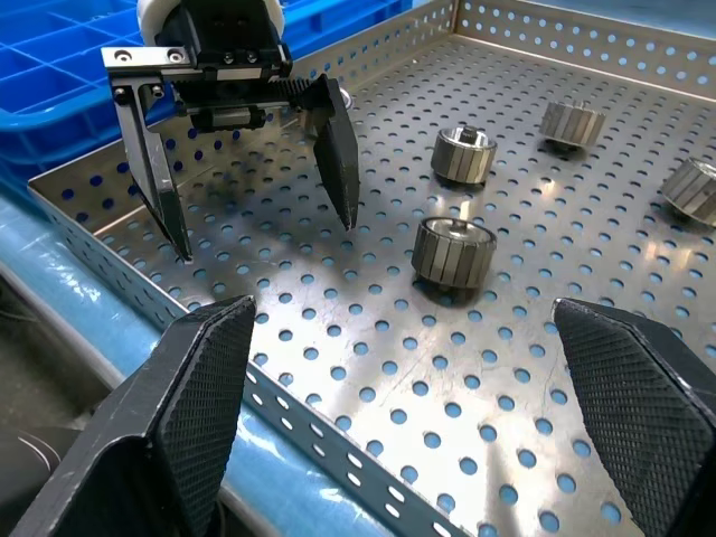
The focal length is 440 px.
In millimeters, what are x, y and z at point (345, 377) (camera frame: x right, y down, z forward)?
(-3, 42, 175)

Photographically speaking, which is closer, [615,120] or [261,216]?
[261,216]

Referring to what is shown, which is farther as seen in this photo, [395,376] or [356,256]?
[356,256]

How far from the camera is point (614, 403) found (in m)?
0.079

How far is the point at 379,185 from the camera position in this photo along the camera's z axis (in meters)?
0.262

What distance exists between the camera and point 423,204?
250 millimetres

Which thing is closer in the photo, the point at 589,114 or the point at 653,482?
the point at 653,482

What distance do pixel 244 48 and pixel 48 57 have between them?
23.4cm

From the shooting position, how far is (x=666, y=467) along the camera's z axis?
2.57 inches

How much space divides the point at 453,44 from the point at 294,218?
0.960 feet

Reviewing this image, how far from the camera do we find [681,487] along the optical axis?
6.2cm

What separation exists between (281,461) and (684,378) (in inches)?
4.94

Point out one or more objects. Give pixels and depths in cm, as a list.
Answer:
- roller [453,251]: 18.7 cm

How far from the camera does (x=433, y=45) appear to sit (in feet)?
1.369

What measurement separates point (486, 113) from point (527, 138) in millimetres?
41

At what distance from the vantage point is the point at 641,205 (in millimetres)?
249

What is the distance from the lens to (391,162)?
0.916ft

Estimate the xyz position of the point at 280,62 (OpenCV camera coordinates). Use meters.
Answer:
(-0.033, -0.097, 0.201)
